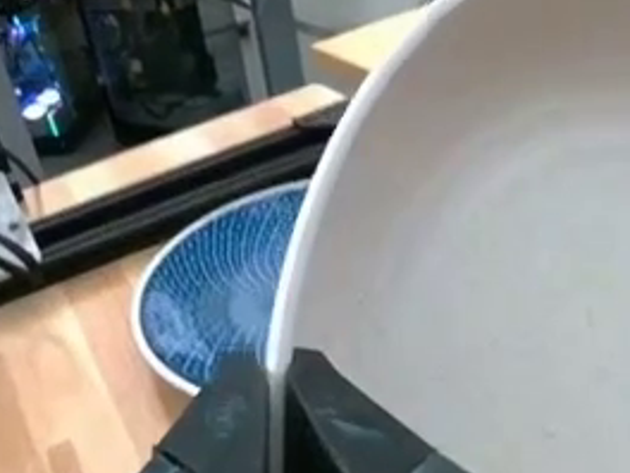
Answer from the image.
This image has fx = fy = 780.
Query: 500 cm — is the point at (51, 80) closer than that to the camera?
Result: yes
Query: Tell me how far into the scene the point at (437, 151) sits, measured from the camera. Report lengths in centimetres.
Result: 13.8 cm
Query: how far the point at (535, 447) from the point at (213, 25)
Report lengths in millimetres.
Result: 2411 mm
